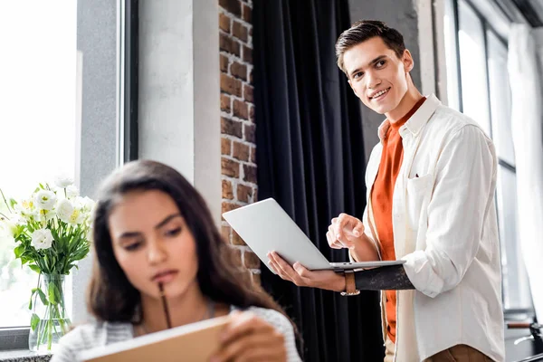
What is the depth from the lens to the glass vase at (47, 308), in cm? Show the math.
Edges: (51, 274), (49, 351)
True span across the view ≈ 21.1 cm
Apparent span = √((51 - 49)² + (351 - 274)²) = 77 px
Focal length ≈ 670 px
Depth = focal length · true span / apparent span = 670 · 21.1 / 77 = 183.6 cm
